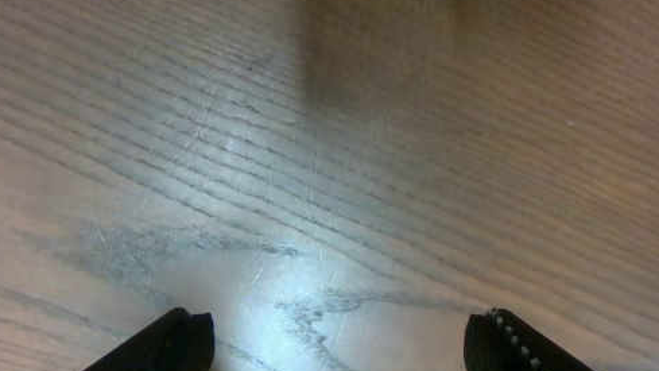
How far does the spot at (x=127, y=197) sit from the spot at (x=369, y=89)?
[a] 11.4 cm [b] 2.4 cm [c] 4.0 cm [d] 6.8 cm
[a] 11.4 cm
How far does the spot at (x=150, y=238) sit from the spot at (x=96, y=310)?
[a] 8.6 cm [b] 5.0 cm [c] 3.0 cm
[b] 5.0 cm
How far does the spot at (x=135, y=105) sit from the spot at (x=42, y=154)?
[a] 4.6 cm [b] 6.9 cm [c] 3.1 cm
[a] 4.6 cm
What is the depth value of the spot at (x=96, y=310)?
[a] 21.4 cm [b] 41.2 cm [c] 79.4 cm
[a] 21.4 cm
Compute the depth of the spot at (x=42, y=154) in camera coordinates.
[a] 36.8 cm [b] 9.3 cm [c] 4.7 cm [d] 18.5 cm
[d] 18.5 cm
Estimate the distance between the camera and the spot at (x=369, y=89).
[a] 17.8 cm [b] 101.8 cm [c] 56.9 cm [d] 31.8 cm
[a] 17.8 cm
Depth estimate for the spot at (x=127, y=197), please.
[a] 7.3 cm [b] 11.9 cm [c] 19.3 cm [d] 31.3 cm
[c] 19.3 cm
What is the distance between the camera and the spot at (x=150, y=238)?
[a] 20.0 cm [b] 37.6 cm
[a] 20.0 cm
